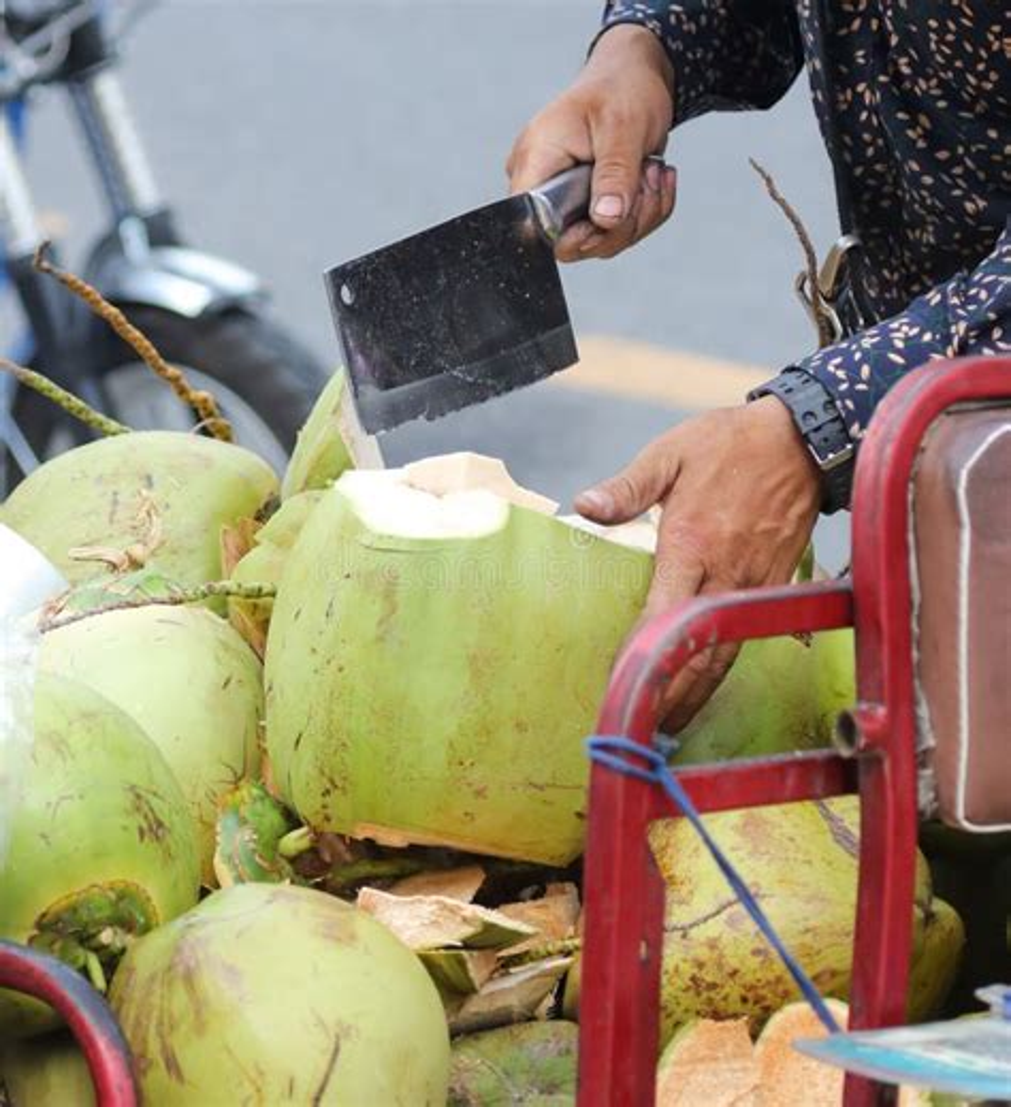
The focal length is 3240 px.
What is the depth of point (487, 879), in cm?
170.9
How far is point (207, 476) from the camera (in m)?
1.915
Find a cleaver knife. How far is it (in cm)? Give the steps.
Position in the image: (459, 308)
Opposite edges: (352, 389), (589, 195)
Size in pixels = √((589 - 352)² + (389 - 195)²) = 306 px
True size ≈ 17.0 cm
Distance = focal length × true size / size in pixels = 3240 × 17.0 / 306 = 180.0 cm
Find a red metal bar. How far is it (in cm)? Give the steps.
Position in the image: (640, 805)
Opposite edges: (581, 1103), (751, 591)
Size in pixels = √((751 - 581)² + (1103 - 591)²) = 539 px
True size ≈ 22.4 cm
Distance = focal length × true size / size in pixels = 3240 × 22.4 / 539 = 134.6 cm
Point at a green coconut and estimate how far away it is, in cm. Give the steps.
Position in the image: (444, 666)
Opposite edges: (436, 841), (448, 483)
Size in pixels = √((448 - 436)² + (841 - 483)²) = 358 px
True size ≈ 18.3 cm
Distance = focal length × true size / size in pixels = 3240 × 18.3 / 358 = 165.6 cm
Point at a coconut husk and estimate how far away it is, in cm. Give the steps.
Position in the image: (442, 922)
Opposite edges: (359, 905), (532, 935)
Size in pixels = √((532 - 359)² + (935 - 905)²) = 176 px
True size ≈ 8.8 cm
Distance = focal length × true size / size in pixels = 3240 × 8.8 / 176 = 162.0 cm
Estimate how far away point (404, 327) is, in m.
1.790
